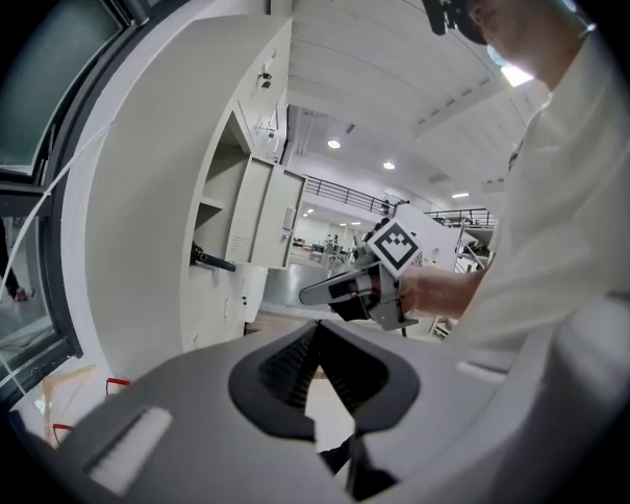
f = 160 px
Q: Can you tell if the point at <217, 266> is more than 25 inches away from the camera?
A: No
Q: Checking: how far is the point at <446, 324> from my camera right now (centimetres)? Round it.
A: 215 centimetres
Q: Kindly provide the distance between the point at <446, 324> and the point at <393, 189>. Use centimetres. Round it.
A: 580 centimetres
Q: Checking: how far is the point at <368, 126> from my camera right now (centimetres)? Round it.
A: 172 centimetres
